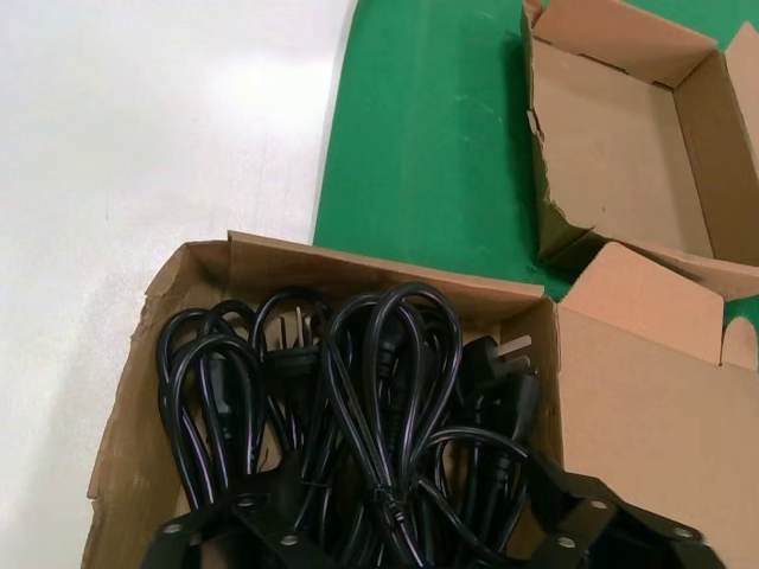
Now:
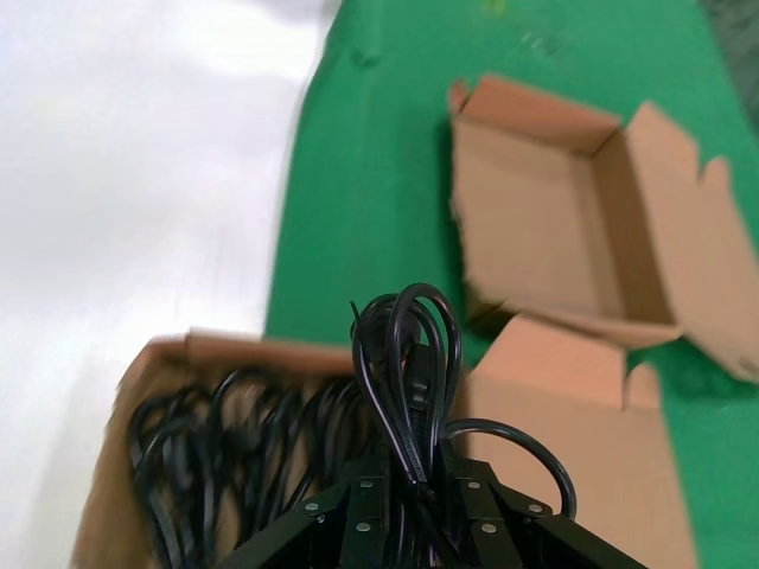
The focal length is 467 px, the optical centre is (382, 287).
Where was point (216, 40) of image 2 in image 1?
out of view
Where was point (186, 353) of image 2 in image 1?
[225, 259]
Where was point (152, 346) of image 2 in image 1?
[185, 249]
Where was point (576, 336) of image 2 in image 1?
[675, 272]
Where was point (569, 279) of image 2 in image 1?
[652, 218]
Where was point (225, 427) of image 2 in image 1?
[270, 350]
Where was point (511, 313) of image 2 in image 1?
[602, 240]
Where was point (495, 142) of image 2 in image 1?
[568, 65]
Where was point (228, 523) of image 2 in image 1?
[271, 461]
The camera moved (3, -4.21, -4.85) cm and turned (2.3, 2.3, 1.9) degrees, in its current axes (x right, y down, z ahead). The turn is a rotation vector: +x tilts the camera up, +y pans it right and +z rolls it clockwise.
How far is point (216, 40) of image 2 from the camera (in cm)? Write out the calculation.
In image 1: out of view, so can't triangulate
Estimated depth ≈ 44.0 cm
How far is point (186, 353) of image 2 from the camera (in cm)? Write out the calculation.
In image 1: (225, 259)
Lens distortion: small
With the camera's turn undone = (225, 259) rotated by (-2.3, -2.3, -1.9) degrees = (204, 283)
Shift in y = 283 - 353 = -70 px
Pixels from centre = 283 - 287 = -4 px
Depth = (focal length × move down - pixels from centre × move ahead) / shift = (467 × (-4.21) - (-4) × (-4.85)) / (-70) = (-1966.07 - 19.4) / (-70) = -1985.47 / (-70) = 28.4 cm
